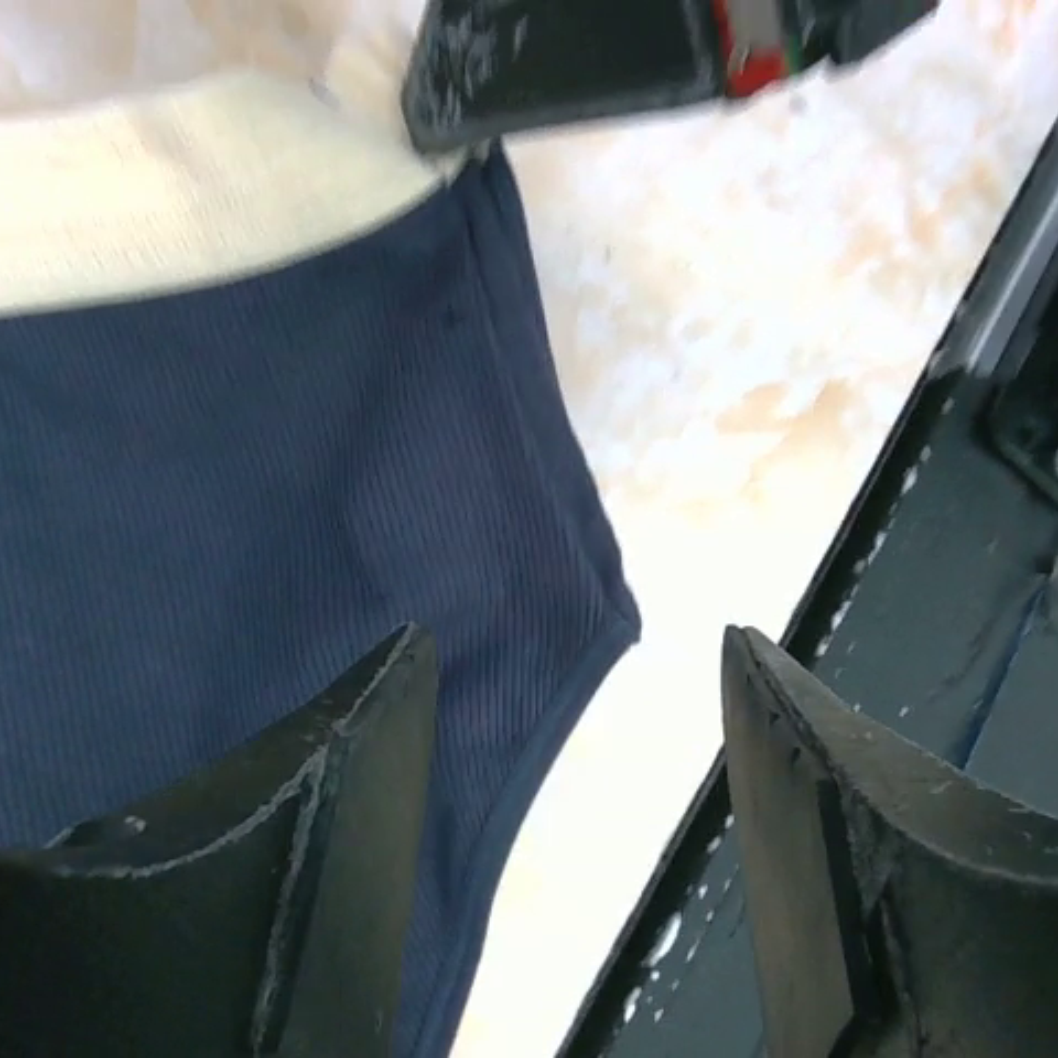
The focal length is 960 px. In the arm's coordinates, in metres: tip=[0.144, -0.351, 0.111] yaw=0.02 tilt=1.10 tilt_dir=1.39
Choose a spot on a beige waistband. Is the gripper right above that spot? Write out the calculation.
Beige waistband: at (153, 192)
Where the gripper would land: (431, 676)
Error right in the picture ≈ -0.073 m
Error up in the picture ≈ 0.107 m
Picture right, in the arm's axes = (cos(yaw), sin(yaw)) = (cos(0.02), sin(0.02)) = (1.000, 0.020)
Picture up, in the arm's axes = (-sin(yaw), cos(yaw)) = (-0.020, 1.000)
Move = error right × picture right + error up × picture up = -0.073 × (1.000, 0.020) + 0.107 × (-0.020, 1.000) = (-0.075, 0.106) m
New position = tip + move = (0.144, -0.351) + (-0.075, 0.106) = (0.069, -0.245) m
Length of the move = √((-0.075)² + 0.106²) = 0.130 m
Lined up (within 0.02 m)? 0.130 ≥ 0.02, so no
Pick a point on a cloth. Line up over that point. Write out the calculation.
Cloth: at (252, 461)
Where the gripper would land: (431, 676)
Error right in the picture ≈ -0.047 m
Error up in the picture ≈ 0.050 m
Picture right, in the arm's axes = (cos(yaw), sin(yaw)) = (cos(0.02), sin(0.02)) = (1.000, 0.020)
Picture up, in the arm's axes = (-sin(yaw), cos(yaw)) = (-0.020, 1.000)
Move = error right × picture right + error up × picture up = -0.047 × (1.000, 0.020) + 0.050 × (-0.020, 1.000) = (-0.048, 0.049) m
New position = tip + move = (0.144, -0.351) + (-0.048, 0.049) = (0.096, -0.302) m
Length of the move = √((-0.048)² + 0.049²) = 0.069 m
Lined up already (within 0.02 m)? 0.069 ≥ 0.02, so no
